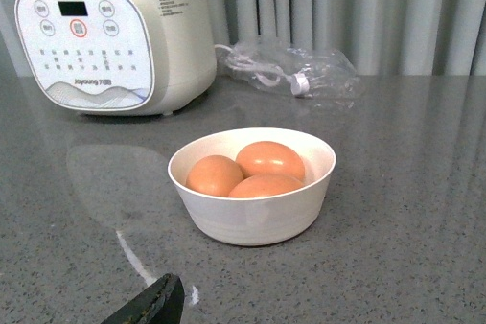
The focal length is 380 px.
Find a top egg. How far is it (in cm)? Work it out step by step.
Position in the image: (264, 156)
Endpoints: (236, 158), (302, 161)
Size in the image = sqrt((302 - 236)**2 + (161 - 158)**2) = 66 px
Actual size ~ 5.2 cm
Distance = focal length * actual size / size in the image = 380 * 5.2 / 66 = 29.9 cm
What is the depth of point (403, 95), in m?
0.58
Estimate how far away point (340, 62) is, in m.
0.57
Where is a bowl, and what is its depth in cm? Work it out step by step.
Position in the image: (272, 219)
Endpoints: (175, 186), (327, 186)
Size in the image = 327 - 175 = 152 px
Actual size ~ 9.7 cm
Distance = focal length * actual size / size in the image = 380 * 9.7 / 152 = 24.2 cm
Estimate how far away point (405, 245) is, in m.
0.26
